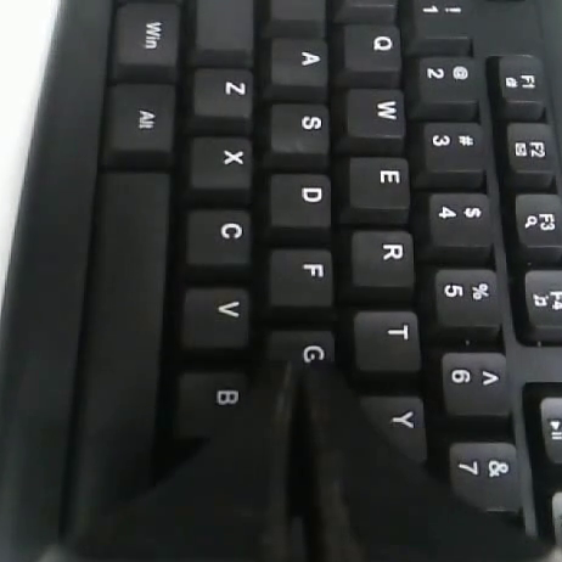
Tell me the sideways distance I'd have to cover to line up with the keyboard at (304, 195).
0.2 cm to the right.
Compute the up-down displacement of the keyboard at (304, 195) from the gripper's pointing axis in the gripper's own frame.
4.0 cm up.
